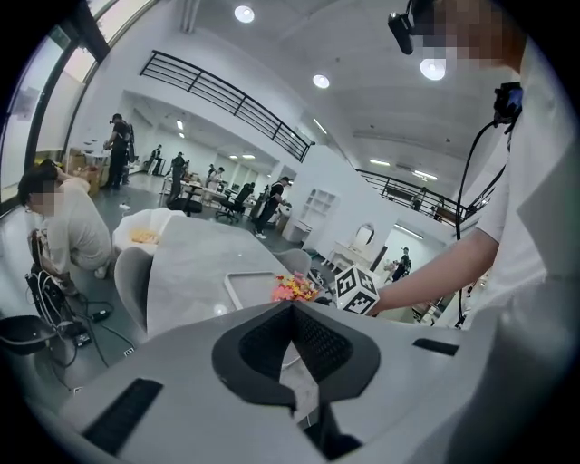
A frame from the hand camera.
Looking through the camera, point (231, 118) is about 288 cm away.
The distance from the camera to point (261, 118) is 343 cm.
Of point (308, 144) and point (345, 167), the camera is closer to point (345, 167).
